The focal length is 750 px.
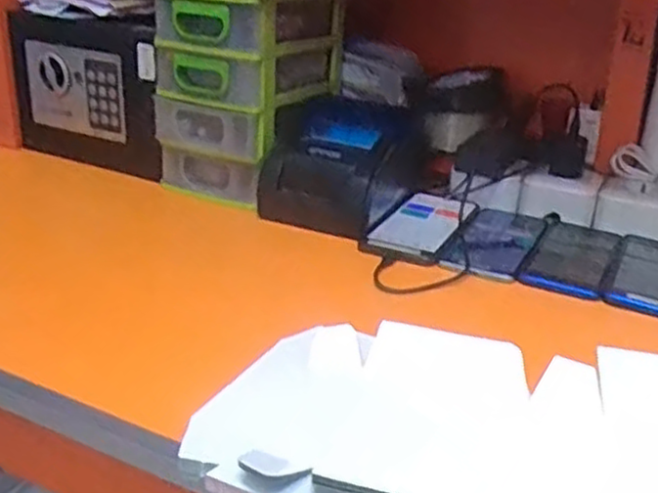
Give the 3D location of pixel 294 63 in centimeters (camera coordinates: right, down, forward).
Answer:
(-3.7, -20.2, 84.0)

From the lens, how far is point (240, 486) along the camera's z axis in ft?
1.28

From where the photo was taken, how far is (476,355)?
1.583 ft

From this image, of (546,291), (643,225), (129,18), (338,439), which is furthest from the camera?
(129,18)

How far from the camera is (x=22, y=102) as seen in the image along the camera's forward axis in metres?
1.00

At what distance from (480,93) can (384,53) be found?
0.13 meters

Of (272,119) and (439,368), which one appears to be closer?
(439,368)

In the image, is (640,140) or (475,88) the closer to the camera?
(640,140)

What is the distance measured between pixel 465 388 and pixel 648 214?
0.41 metres

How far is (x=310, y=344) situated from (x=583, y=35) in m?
0.65

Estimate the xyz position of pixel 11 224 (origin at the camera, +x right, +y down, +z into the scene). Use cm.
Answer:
(-46.4, -3.1, 112.0)

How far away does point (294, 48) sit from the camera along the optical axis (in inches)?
32.62

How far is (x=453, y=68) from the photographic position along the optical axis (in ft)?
3.27

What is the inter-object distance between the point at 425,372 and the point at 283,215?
35.5 centimetres

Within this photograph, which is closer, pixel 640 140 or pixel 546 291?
pixel 546 291

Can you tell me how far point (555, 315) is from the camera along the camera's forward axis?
0.65 metres

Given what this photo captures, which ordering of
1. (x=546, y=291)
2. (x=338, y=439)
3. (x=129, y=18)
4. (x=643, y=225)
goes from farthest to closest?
(x=129, y=18), (x=643, y=225), (x=546, y=291), (x=338, y=439)

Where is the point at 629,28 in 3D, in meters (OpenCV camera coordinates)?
(0.331, -0.239, 0.822)

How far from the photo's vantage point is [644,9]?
81.3 centimetres

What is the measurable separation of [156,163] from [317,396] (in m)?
0.49

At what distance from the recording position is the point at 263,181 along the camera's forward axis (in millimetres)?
797

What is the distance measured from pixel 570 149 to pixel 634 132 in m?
0.09

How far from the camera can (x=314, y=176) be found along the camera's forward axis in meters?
0.79
